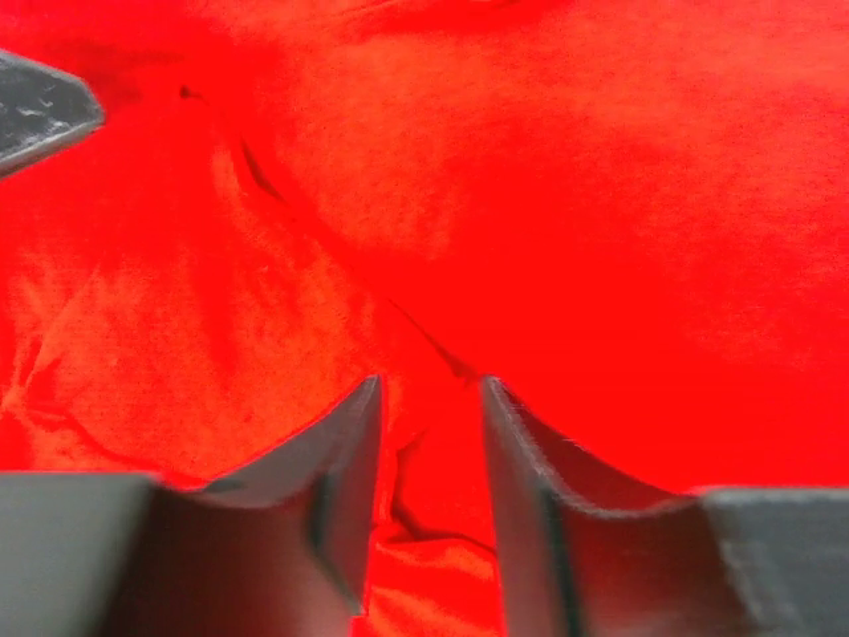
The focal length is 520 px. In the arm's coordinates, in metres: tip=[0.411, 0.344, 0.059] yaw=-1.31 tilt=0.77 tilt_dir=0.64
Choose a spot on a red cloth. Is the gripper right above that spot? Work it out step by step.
Red cloth: pixel (581, 202)
Going straight down, the gripper lands at: (469, 358)
Gap right in the picture ≈ 0.036 m
Gap up in the picture ≈ 0.054 m
Picture right, in the arm's axes = (cos(yaw), sin(yaw)) = (cos(-1.31), sin(-1.31)) = (0.258, -0.966)
Picture up, in the arm's axes = (-sin(yaw), cos(yaw)) = (0.966, 0.258)
Move = gap right · picture right + gap up · picture up = 0.036 · (0.258, -0.966) + 0.054 · (0.966, 0.258) = (0.061, -0.021) m
Goal = tip + move = (0.411, 0.344) + (0.061, -0.021) = (0.472, 0.323) m
Distance to move = √(0.061² + (-0.021)²) = 0.065 m
Lined up (within 0.02 m)? 0.065 ≥ 0.02, so no
